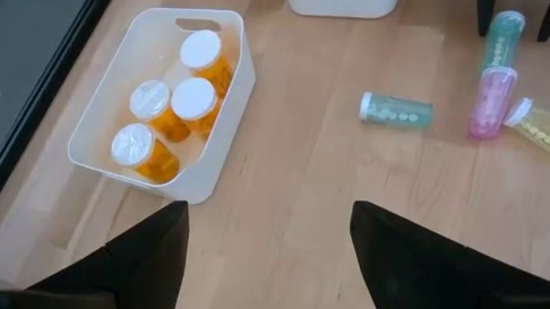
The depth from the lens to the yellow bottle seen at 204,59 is 378 mm.
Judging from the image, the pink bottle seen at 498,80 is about 66 mm long.
